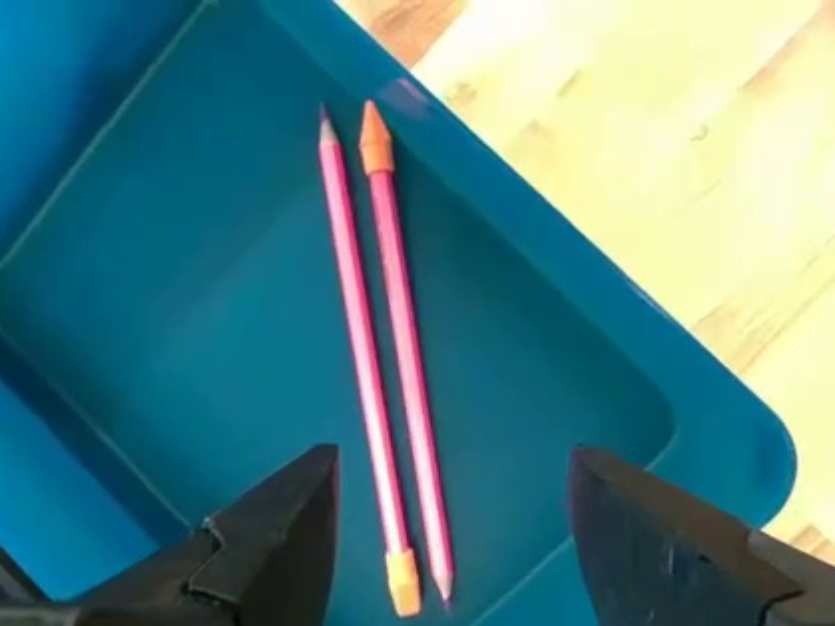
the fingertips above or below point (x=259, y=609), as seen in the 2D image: Above.
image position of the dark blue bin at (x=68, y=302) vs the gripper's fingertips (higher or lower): Higher.
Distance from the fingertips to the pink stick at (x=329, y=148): 6.4 inches.
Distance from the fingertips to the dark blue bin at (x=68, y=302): 8.5 inches.
